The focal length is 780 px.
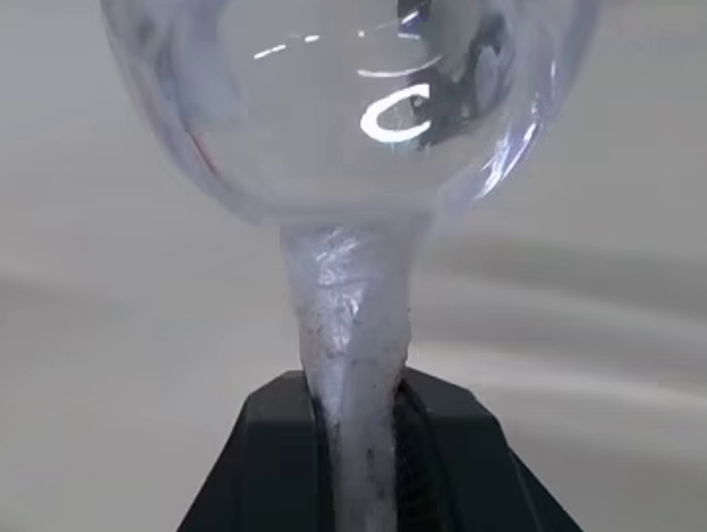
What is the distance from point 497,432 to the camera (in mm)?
75

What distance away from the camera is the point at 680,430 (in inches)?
7.88

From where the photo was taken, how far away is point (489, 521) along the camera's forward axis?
0.214 feet

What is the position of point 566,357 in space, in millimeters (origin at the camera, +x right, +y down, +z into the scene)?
(59, 26, 223)

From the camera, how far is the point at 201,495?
0.227 ft

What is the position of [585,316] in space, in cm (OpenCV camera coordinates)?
(6.8, 1.5, 23.6)

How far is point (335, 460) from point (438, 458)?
0.015m

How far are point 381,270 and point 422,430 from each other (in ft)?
0.074

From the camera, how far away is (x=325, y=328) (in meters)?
0.089

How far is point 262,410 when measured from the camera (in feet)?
0.259

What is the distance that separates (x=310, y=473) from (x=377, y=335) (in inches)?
0.91

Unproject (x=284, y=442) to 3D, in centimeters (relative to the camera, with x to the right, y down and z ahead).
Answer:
(-0.7, 1.7, 7.4)

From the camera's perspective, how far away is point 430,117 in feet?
0.376

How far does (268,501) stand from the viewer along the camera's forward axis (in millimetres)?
67

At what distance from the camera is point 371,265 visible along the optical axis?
92mm
